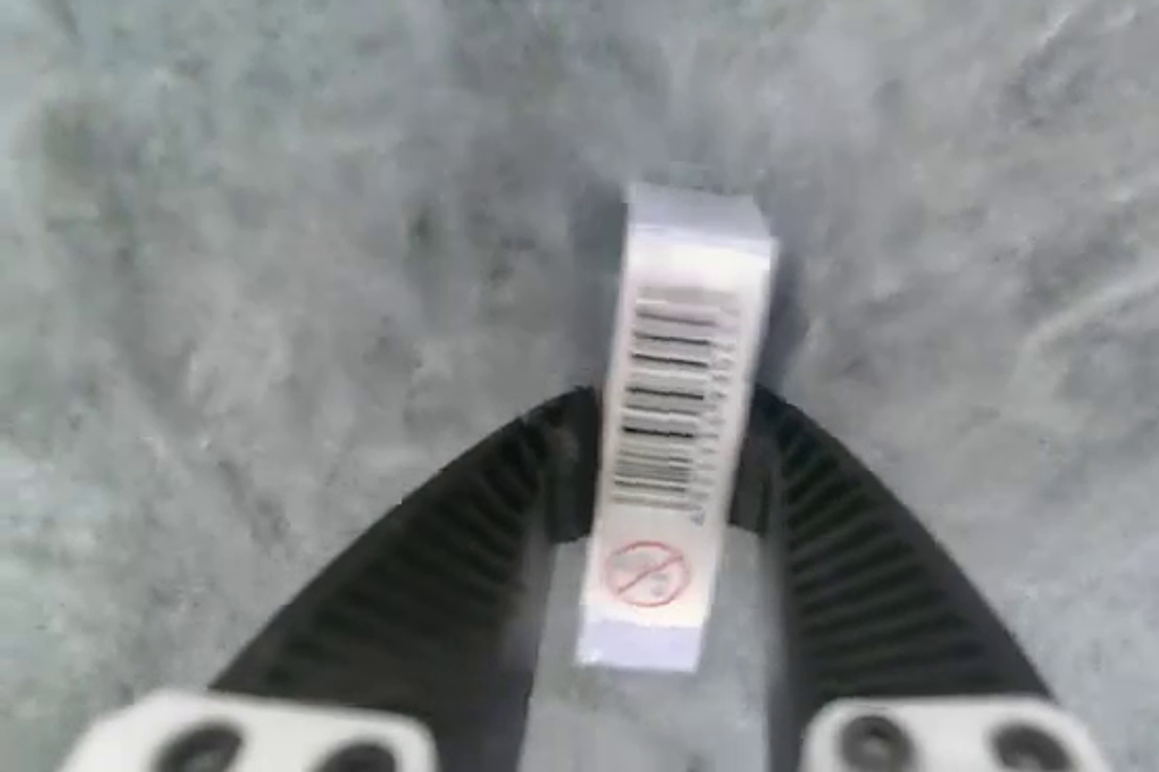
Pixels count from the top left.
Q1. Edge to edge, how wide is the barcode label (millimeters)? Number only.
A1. 11

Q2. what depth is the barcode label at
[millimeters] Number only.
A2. 104

